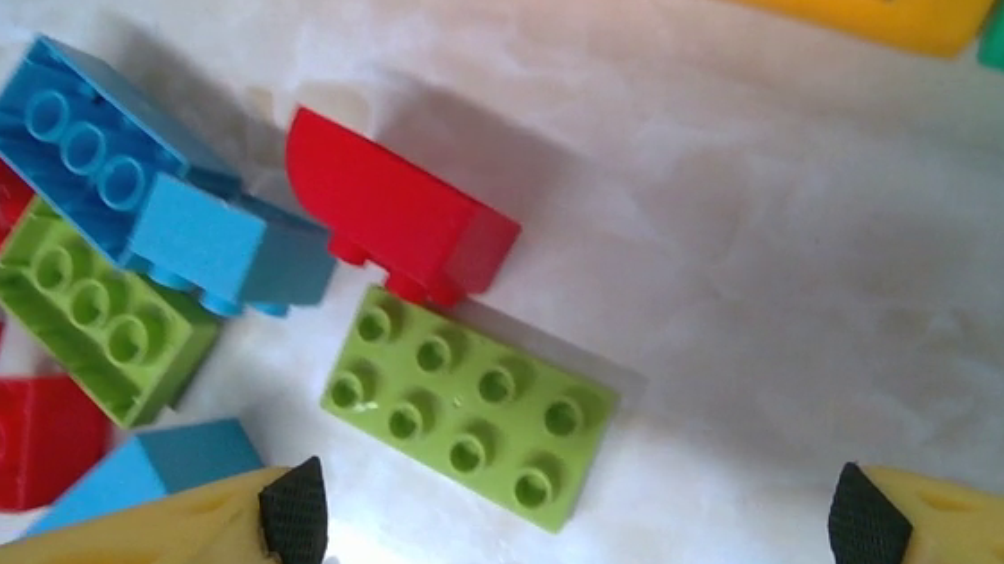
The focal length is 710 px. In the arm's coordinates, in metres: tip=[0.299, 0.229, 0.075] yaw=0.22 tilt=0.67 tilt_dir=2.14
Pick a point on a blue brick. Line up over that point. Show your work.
Blue brick: at (92, 144)
Where the gripper would land: (649, 445)
Gap right in the image ~ -0.139 m
Gap up in the image ~ 0.073 m
Image right, in the arm's axes = (cos(yaw), sin(yaw)) = (cos(0.22), sin(0.22)) = (0.976, 0.218)
Image up, in the arm's axes = (-sin(yaw), cos(yaw)) = (-0.218, 0.976)
Move = gap right * image right + gap up * image up = -0.139 * (0.976, 0.218) + 0.073 * (-0.218, 0.976) = (-0.152, 0.041) m
Goal = tip + move = (0.299, 0.229) + (-0.152, 0.041) = (0.147, 0.270) m
Length of the move = sqrt((-0.152)**2 + 0.041**2) = 0.157 m
Lined up before the move (within 0.02 m)? 0.157 >= 0.02, so no
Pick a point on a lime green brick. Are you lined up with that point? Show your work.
Lime green brick: at (476, 409)
Where the gripper would land: (649, 445)
Gap right in the image ~ -0.036 m
Gap up in the image ~ 0.008 m
Image right, in the arm's axes = (cos(yaw), sin(yaw)) = (cos(0.22), sin(0.22)) = (0.976, 0.218)
Image up, in the arm's axes = (-sin(yaw), cos(yaw)) = (-0.218, 0.976)
Move = gap right * image right + gap up * image up = -0.036 * (0.976, 0.218) + 0.008 * (-0.218, 0.976) = (-0.037, 0.000) m
Goal = tip + move = (0.299, 0.229) + (-0.037, 0.000) = (0.262, 0.229) m
Length of the move = sqrt((-0.037)**2 + 0.000**2) = 0.037 m
Lined up (within 0.02 m)? 0.037 >= 0.02, so no
